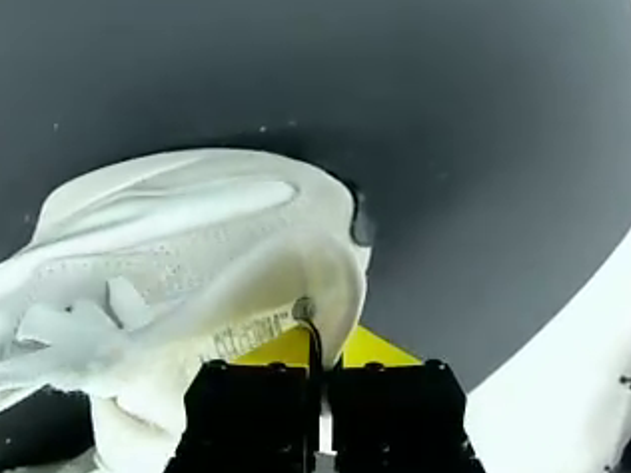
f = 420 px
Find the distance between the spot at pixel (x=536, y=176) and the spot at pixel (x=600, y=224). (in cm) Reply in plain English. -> The spot at pixel (x=536, y=176) and the spot at pixel (x=600, y=224) are 11.8 cm apart.
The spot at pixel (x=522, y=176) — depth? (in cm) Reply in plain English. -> In this image, the depth of the spot at pixel (x=522, y=176) is roughly 25.0 cm.
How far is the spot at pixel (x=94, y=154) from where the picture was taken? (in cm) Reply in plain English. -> Looking through the camera, the spot at pixel (x=94, y=154) is about 15.0 cm away.
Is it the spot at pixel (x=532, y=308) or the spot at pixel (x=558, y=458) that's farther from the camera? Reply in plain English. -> Of the spot at pixel (x=532, y=308) and the spot at pixel (x=558, y=458), the camera is farther from the spot at pixel (x=558, y=458).
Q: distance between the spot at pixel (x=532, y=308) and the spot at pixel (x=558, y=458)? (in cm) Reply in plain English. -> A straight line from the spot at pixel (x=532, y=308) to the spot at pixel (x=558, y=458) would be 257.1 cm long.
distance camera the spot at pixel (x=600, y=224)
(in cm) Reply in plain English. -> The camera sees the spot at pixel (x=600, y=224) at a depth of 31.0 cm.
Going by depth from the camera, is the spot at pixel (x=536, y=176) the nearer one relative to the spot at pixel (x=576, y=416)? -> Yes.
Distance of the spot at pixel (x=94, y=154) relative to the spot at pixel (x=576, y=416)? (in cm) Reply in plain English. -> Measured point to point, the spot at pixel (x=576, y=416) and the spot at pixel (x=94, y=154) are 266.3 cm apart.
